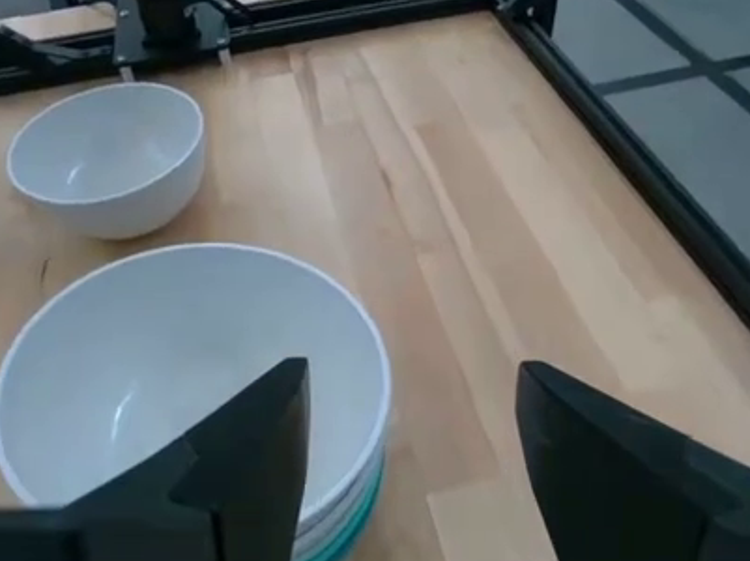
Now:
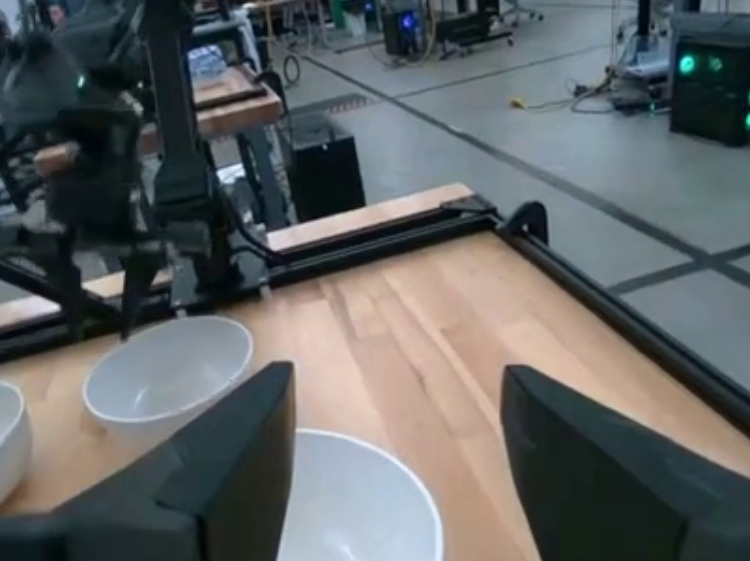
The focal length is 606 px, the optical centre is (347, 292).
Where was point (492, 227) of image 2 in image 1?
[493, 6]
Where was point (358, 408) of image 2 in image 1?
[316, 207]
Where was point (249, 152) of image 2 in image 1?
out of view
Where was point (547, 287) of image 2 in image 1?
[541, 90]
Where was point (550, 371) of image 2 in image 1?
[528, 190]
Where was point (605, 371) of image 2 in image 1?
[585, 197]
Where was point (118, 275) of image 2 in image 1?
[51, 14]
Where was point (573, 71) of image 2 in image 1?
out of view
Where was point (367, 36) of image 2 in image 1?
out of view
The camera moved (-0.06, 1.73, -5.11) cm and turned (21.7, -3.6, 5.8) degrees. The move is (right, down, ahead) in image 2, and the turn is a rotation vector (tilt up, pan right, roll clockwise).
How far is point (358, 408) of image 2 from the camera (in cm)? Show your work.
Same point in image 1: (316, 207)
Lens distortion: small
Corrected for the turn = (316, 207) rotated by (-21.7, 3.6, -5.8) degrees = (358, 441)
Disparity in y = 441 - 408 = 33 px
Pixels from centre = 441 - 292 = 149 px
Depth = (focal length · move down - pixels from centre · move ahead) / disparity = (606 · 1.73 - 149 · (-5.11)) / 33 = (1048.38 - (-761.39)) / 33 = 1809.77 / 33 = 54.8 cm
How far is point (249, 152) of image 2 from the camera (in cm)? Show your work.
Same point in image 1: out of view, so can't triangulate
Depth ≈ 215.8 cm
